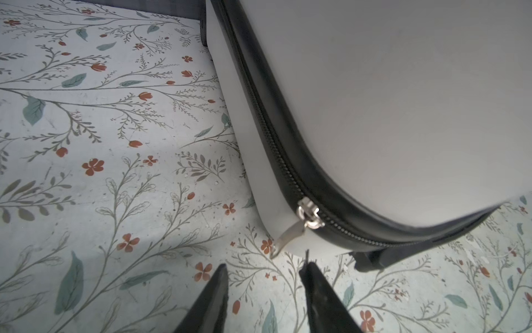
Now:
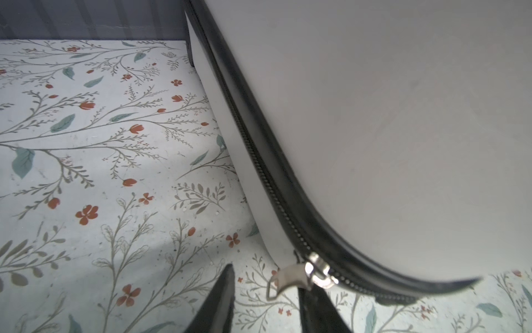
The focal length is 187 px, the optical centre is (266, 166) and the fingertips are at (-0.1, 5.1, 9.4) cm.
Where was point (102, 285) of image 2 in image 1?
[103, 230]
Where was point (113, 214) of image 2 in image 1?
[117, 170]
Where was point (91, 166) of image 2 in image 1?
[99, 124]
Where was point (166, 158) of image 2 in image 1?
[172, 127]
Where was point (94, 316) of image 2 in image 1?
[95, 256]
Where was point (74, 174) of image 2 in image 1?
[82, 128]
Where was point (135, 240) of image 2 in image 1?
[137, 196]
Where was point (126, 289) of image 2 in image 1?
[126, 237]
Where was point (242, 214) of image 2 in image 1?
[240, 187]
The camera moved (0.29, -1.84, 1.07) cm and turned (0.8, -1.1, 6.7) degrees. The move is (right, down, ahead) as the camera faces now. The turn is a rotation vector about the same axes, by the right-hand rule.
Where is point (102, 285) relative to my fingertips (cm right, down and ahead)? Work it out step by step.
In image 1: (103, 230)
Lens distortion: small, but non-square pixels can throw off triangulation
Depth by eye ≈ 13.8 cm
Right of the camera ≈ -12.2 cm
Down from the camera ≈ 8.2 cm
Offset = (right, down, depth) - fingertips = (-12.2, 8.2, 13.8) - (-0.1, 5.1, 9.4) = (-12.1, 3.1, 4.4) cm
Between the fingers? no
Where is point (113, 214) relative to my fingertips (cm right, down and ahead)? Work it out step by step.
In image 1: (117, 170)
Lens distortion: small, but non-square pixels can throw off triangulation
Depth by eye ≈ 16.8 cm
Right of the camera ≈ -13.8 cm
Down from the camera ≈ 4.0 cm
Offset = (right, down, depth) - fingertips = (-13.8, 4.0, 16.8) - (-0.1, 5.1, 9.4) = (-13.7, -1.1, 7.4) cm
Between the fingers? no
